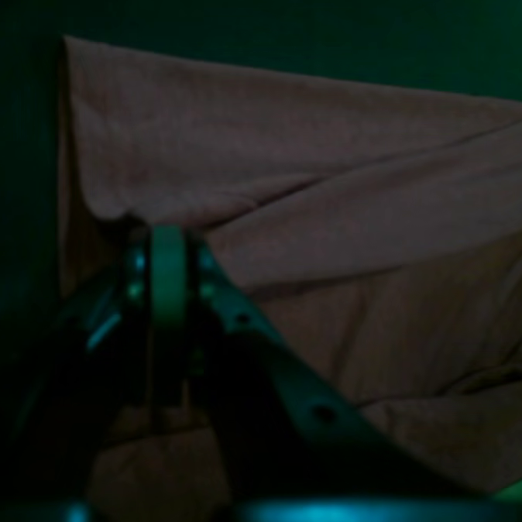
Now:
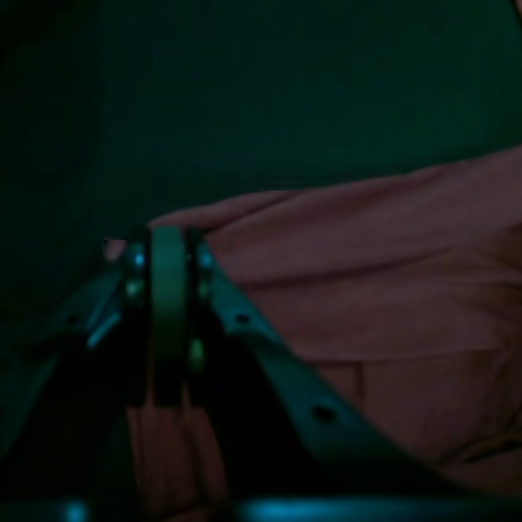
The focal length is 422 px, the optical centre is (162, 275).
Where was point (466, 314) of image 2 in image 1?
[480, 225]
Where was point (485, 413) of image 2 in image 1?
[488, 342]
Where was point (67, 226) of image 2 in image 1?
out of view
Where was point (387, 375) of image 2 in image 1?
[389, 287]
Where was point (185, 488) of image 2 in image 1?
[130, 409]
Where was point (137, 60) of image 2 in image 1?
out of view
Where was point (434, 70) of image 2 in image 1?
out of view
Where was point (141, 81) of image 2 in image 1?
out of view
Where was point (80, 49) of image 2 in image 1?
out of view
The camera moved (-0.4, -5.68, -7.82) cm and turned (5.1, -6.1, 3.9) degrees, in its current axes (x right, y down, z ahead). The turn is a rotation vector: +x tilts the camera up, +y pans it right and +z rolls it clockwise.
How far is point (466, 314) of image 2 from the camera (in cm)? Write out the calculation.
In image 1: (480, 225)
Lens distortion: small
Without the rotation = (480, 225) rotated by (-5.1, 6.1, -3.9) degrees = (550, 235)
Disparity in x = 550 − 466 = 84 px
Pixels from centre = 550 − 162 = 388 px
Depth = (focal length × move right − pixels from centre × move ahead) ÷ disparity = (422 × (-0.4) − 388 × (-7.82)) ÷ 84 = (-168.8 − (-3034.16)) ÷ 84 = 2865.36 ÷ 84 = 34.1 cm
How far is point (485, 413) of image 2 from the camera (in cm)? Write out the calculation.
In image 1: (488, 342)
Lens distortion: small
Without the rotation = (488, 342) rotated by (-5.1, 6.1, -3.9) degrees = (579, 363)
Disparity in x = 579 − 485 = 94 px
Pixels from centre = 579 − 162 = 417 px
Depth = (focal length × move right − pixels from centre × move ahead) ÷ disparity = (422 × (-0.4) − 417 × (-7.82)) ÷ 94 = (-168.8 − (-3260.94)) ÷ 94 = 3092.14 ÷ 94 = 32.9 cm
